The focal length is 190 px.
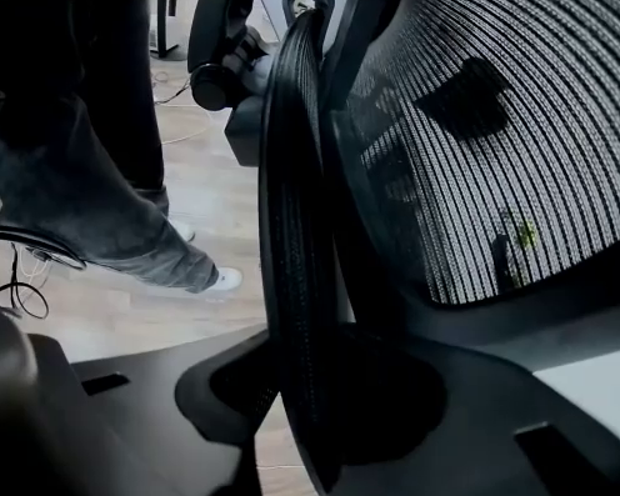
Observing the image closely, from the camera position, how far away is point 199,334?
0.901 meters

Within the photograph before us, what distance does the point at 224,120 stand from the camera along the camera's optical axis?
1.198m

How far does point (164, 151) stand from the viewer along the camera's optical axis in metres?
0.970

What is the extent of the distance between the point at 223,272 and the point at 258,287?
0.724 feet

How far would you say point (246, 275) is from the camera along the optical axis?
108.1cm

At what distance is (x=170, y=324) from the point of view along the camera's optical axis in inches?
33.30

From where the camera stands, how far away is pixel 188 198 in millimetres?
1008

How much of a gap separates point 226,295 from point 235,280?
0.321 ft

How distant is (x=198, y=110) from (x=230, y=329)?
158.1 centimetres

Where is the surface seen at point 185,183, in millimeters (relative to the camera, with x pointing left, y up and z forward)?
(781, 392, 1012)

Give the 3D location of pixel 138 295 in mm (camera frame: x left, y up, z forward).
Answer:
(907, -275, 797)

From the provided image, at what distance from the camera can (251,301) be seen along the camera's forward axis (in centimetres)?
106.0

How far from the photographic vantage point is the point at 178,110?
1043mm

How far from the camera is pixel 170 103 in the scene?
1020 mm

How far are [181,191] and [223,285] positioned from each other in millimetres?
626

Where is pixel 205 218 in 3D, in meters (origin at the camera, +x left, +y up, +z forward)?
(0.625, 0.170, 1.036)
